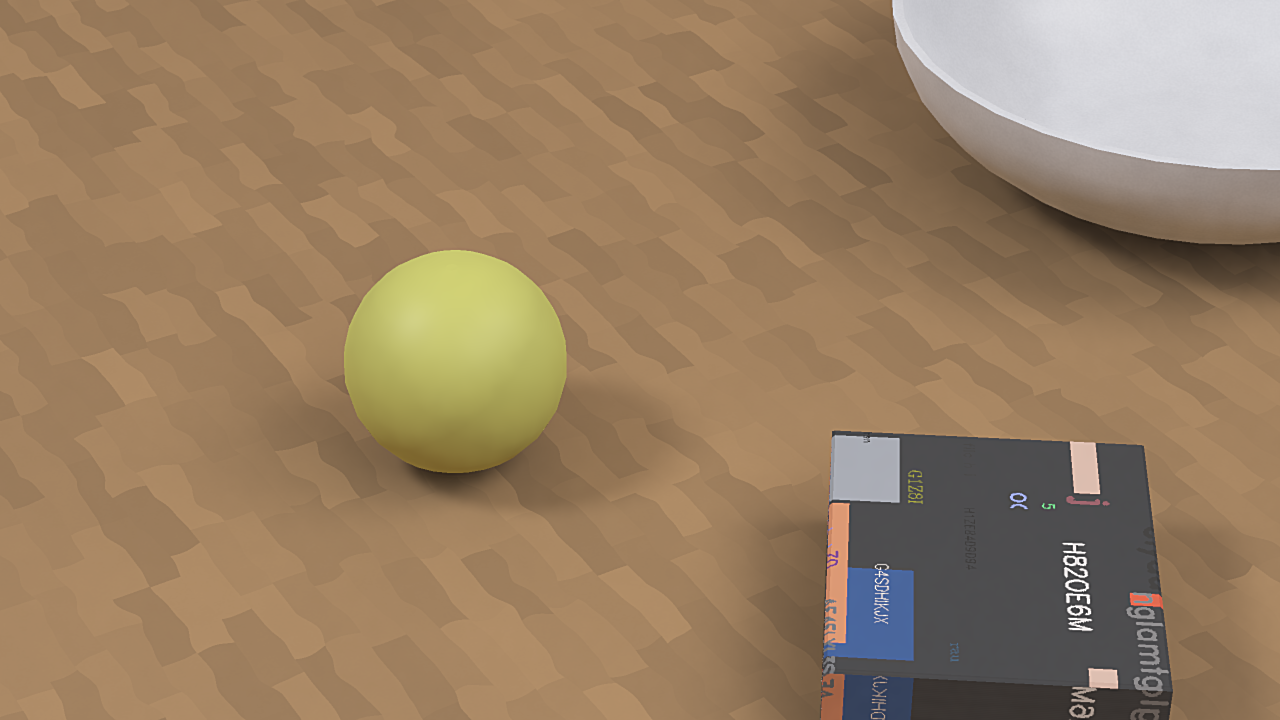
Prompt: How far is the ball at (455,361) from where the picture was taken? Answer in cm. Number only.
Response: 69.8

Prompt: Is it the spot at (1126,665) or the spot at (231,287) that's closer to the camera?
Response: spot at (1126,665)

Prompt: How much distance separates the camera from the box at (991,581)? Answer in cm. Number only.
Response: 65.3

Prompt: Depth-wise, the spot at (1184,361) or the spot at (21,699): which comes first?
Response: spot at (21,699)

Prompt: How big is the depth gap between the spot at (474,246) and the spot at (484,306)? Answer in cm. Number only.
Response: 12.4

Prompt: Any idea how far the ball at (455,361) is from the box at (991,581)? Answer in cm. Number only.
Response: 14.3

